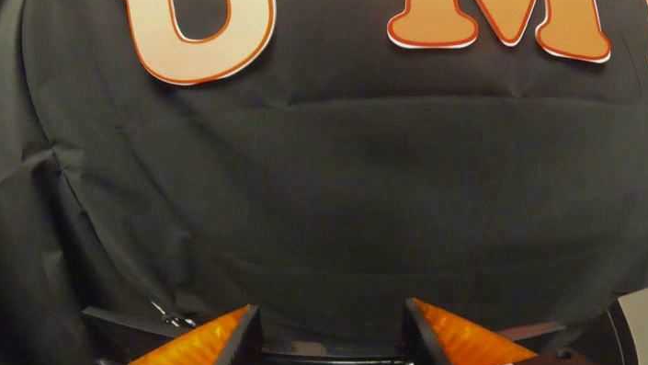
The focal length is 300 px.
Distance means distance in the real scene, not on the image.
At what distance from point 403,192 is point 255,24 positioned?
0.359m

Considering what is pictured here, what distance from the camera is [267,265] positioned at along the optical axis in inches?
23.89

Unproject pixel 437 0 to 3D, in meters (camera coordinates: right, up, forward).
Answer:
(0.142, 0.263, 0.282)

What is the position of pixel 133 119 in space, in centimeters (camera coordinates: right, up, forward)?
(-36.8, 14.1, 47.4)

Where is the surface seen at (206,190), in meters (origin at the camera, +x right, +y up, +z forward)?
(-0.224, -0.018, 0.533)

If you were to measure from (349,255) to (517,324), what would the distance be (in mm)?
562

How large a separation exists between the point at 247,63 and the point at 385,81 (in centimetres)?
19.4

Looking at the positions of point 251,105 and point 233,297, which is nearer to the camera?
point 251,105

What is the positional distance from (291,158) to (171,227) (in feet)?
1.251

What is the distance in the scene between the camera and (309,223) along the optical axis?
521 mm

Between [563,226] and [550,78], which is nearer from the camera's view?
[550,78]

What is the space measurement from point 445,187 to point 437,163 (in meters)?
0.048

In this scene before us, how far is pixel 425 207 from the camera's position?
1.498 ft

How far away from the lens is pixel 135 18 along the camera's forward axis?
0.348 meters

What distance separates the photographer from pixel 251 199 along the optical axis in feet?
1.699

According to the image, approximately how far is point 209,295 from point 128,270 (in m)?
0.242

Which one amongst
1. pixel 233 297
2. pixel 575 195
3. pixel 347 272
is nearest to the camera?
pixel 575 195

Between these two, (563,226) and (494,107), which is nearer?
(494,107)

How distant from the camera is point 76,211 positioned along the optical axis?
0.468m

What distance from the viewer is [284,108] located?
41.2cm

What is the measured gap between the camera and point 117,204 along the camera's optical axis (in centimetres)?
54.8

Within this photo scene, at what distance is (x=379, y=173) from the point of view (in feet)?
1.446

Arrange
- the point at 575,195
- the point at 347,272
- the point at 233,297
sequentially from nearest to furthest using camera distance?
the point at 575,195 → the point at 347,272 → the point at 233,297
